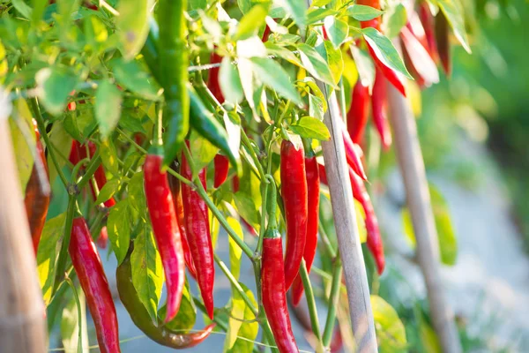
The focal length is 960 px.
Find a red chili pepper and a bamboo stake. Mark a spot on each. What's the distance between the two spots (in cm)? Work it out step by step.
Red chili pepper: pixel (199, 235), depth ≈ 64.8 cm
Bamboo stake: pixel (421, 215), depth ≈ 102.9 cm
Gap in the image plane ≈ 21.2 cm
Depth gap = 102.9 - 64.8 = 38.1 cm
Distance = sqrt(gap in the image plane^2 + depth gap^2) = sqrt(21.2^2 + 38.1^2) = 43.6 cm
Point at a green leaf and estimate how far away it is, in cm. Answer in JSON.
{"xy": [147, 270], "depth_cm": 65.6}
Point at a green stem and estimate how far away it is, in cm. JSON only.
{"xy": [64, 244], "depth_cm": 65.6}
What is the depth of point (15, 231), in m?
0.494
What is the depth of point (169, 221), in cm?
59.6
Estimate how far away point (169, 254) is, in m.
0.594
